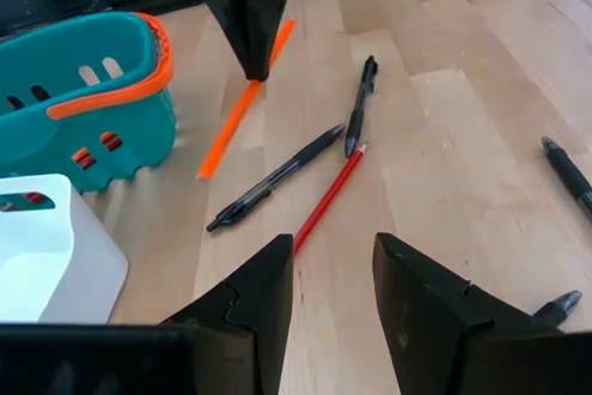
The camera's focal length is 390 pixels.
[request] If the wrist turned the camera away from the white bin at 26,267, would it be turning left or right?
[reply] right
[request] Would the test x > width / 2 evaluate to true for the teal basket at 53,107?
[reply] no
